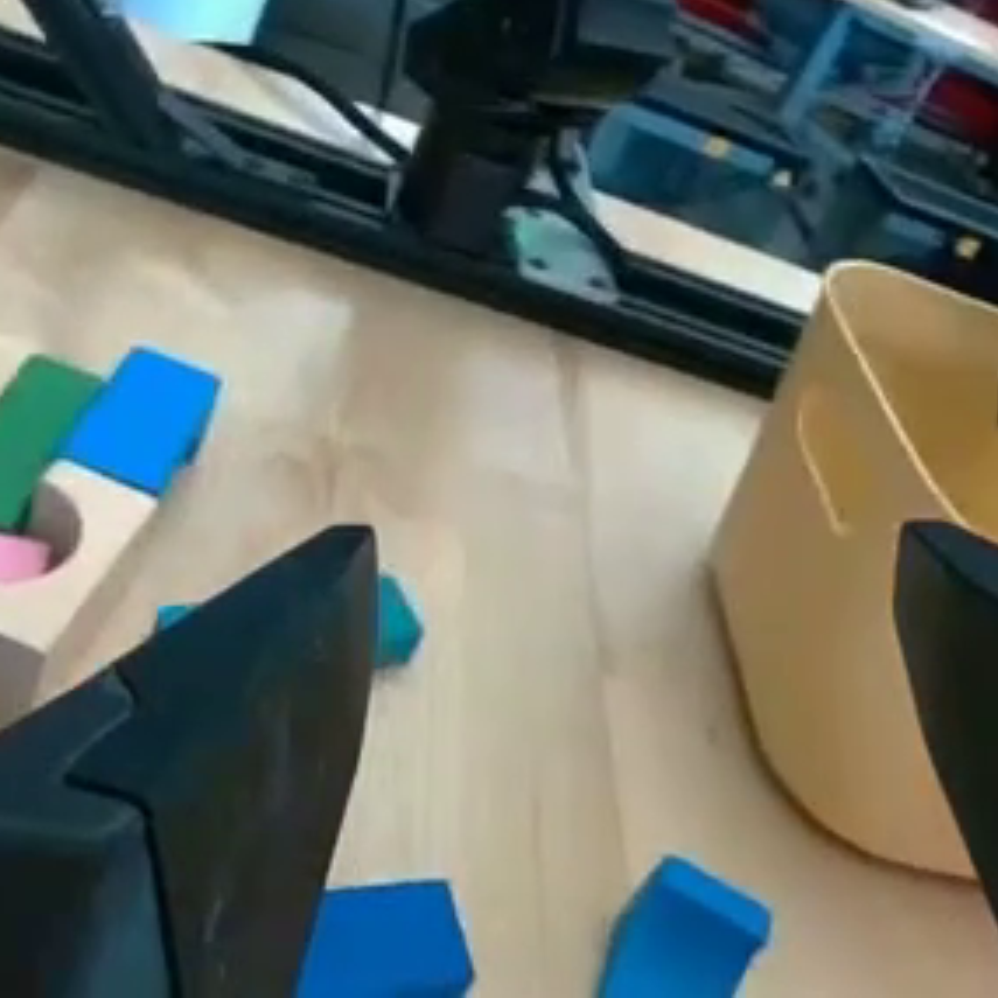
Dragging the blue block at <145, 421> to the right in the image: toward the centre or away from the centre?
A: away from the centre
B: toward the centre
B
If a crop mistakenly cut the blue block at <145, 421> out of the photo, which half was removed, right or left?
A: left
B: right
A
